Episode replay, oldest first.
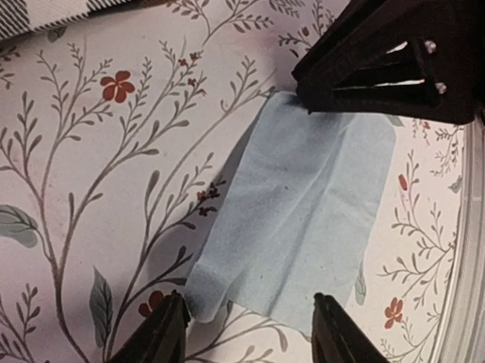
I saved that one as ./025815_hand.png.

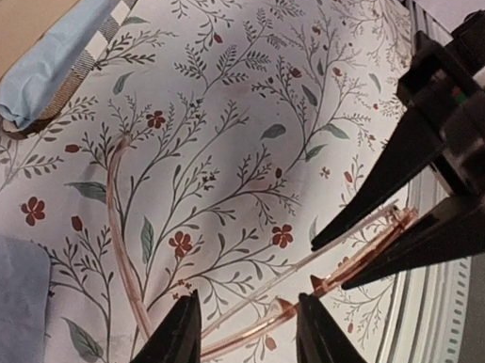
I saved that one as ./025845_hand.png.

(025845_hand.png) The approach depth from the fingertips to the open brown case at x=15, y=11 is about 5.4 inches.
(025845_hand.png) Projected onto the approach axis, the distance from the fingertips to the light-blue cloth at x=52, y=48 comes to 5.4 inches.
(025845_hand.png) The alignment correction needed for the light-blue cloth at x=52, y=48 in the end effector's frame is 5.4 inches left and 2.7 inches up.
